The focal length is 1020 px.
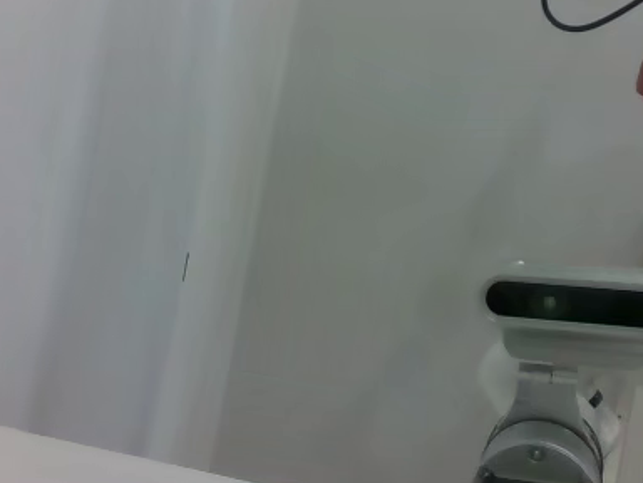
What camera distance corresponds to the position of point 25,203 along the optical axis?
92.3 cm

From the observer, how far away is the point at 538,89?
170.9 cm

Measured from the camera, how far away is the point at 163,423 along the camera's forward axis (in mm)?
1447

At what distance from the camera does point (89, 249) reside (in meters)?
1.079

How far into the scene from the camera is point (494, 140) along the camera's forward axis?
5.645ft

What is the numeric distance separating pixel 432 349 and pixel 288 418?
0.274m

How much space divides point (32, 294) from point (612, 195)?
3.499ft

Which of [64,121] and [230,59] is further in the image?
[230,59]

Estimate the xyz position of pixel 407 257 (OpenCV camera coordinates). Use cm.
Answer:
(14.7, 2.7, 173.8)

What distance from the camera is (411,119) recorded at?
5.670 feet

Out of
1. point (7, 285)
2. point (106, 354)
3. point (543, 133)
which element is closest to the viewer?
point (7, 285)

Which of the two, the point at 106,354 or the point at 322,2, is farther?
the point at 322,2

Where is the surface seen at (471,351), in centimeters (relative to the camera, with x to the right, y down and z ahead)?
(25.6, 18.8, 173.9)

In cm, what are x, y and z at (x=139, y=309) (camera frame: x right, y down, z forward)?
(-22.5, 8.4, 126.2)

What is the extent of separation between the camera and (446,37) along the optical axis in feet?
5.625

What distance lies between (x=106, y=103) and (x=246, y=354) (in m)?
0.785

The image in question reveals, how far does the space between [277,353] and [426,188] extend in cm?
38.0

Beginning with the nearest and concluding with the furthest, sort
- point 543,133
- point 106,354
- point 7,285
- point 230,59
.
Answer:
point 7,285, point 106,354, point 230,59, point 543,133

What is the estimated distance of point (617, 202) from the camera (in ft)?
5.613

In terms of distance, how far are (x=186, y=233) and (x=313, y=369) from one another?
47.0 centimetres

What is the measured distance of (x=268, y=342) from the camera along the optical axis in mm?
1750

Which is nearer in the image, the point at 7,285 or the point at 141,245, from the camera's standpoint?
the point at 7,285

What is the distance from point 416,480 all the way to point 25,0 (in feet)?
3.786
